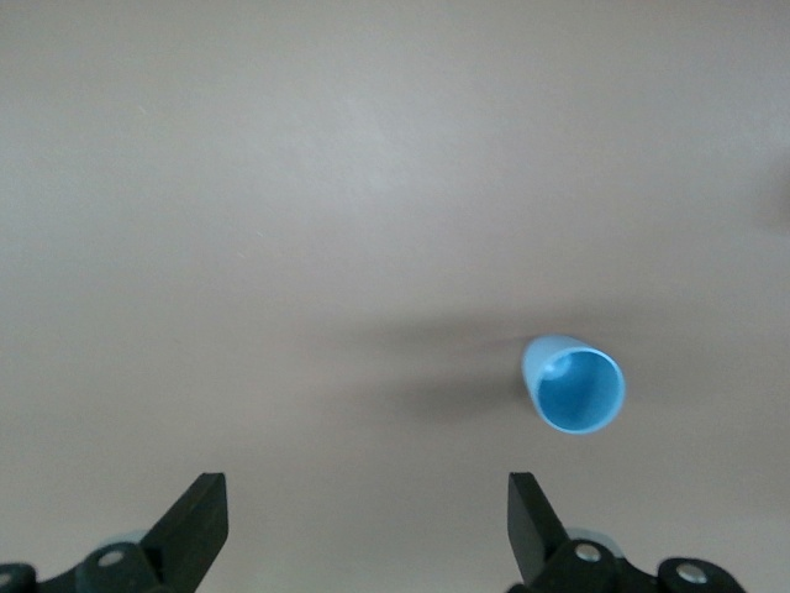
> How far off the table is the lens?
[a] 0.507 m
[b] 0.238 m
a
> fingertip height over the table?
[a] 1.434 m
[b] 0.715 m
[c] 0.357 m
c
